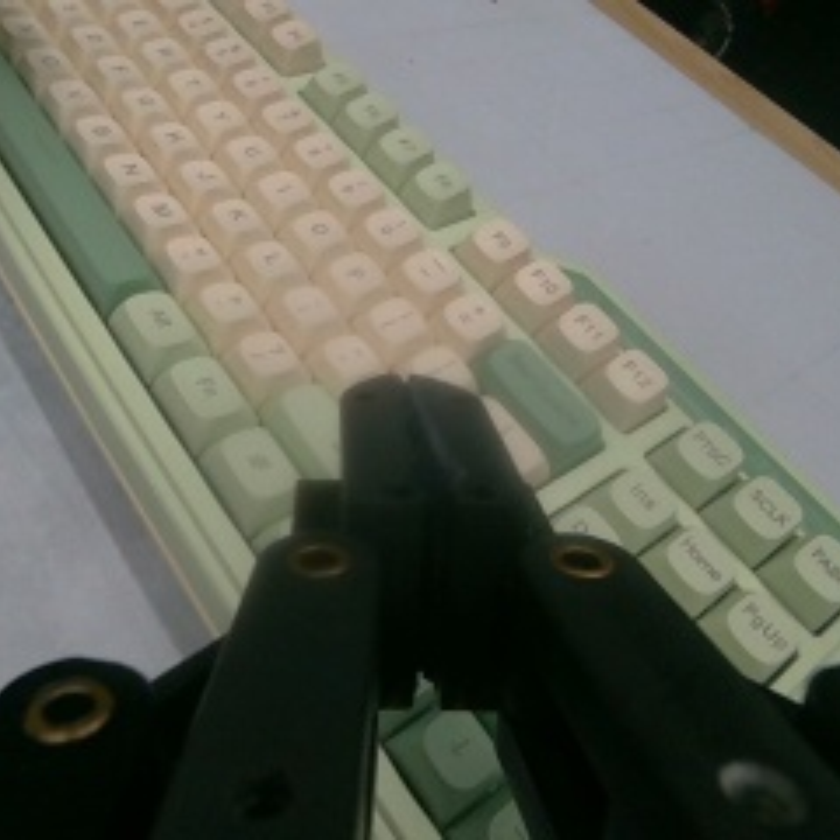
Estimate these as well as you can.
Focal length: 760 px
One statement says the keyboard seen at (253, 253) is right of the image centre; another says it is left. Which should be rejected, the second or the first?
the first
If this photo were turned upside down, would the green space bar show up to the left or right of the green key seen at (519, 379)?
right
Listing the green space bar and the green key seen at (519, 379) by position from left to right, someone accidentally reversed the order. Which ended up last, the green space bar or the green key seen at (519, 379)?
the green space bar
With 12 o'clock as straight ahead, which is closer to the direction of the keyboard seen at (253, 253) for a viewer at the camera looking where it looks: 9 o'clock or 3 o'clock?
9 o'clock
